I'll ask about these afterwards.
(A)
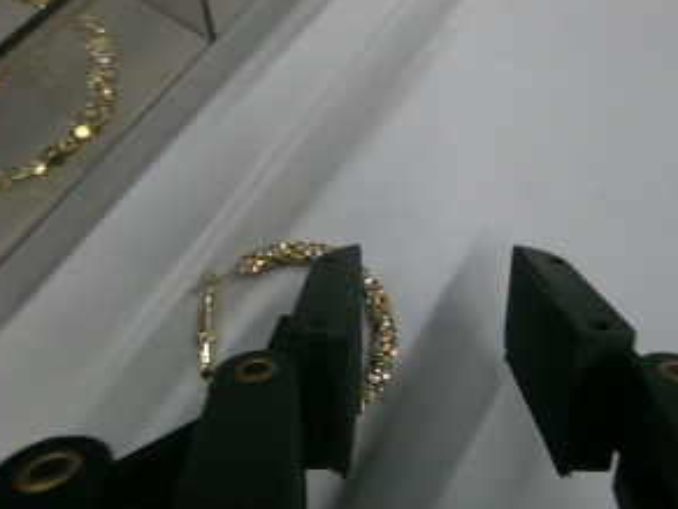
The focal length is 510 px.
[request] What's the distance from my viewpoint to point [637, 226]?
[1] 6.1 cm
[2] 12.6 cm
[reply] [2]
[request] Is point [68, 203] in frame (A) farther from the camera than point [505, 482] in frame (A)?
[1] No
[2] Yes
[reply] [2]
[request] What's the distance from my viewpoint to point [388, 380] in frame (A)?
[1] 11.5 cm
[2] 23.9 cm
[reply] [1]
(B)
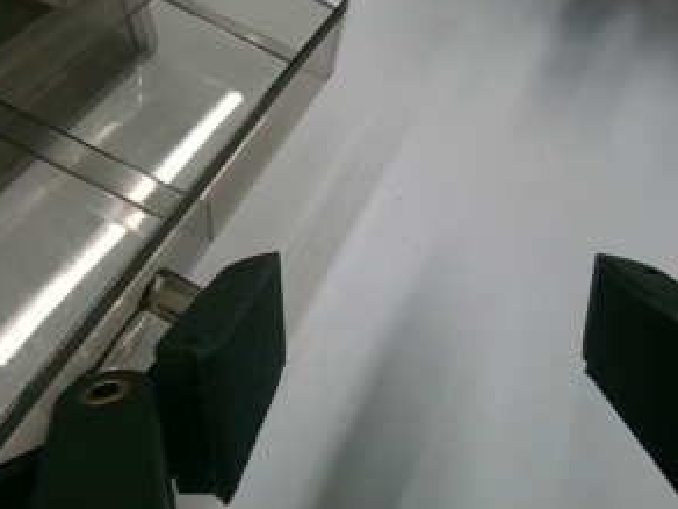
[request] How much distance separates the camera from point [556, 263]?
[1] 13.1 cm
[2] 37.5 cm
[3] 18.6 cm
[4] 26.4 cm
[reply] [3]
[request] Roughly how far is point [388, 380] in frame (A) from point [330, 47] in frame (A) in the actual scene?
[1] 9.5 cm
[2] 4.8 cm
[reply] [1]
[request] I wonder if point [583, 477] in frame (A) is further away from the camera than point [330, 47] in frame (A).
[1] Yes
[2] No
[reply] [2]
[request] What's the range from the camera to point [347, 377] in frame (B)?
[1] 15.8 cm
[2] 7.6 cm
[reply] [1]
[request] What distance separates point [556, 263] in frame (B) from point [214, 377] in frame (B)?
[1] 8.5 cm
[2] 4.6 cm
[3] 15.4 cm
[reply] [3]
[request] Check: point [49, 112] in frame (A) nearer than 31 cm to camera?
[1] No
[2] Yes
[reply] [2]
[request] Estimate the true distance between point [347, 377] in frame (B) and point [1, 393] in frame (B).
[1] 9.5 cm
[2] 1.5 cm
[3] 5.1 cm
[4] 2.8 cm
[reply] [1]
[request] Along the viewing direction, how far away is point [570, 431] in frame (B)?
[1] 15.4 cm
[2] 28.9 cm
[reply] [1]
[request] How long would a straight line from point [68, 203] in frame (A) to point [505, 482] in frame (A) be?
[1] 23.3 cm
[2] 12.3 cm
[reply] [2]
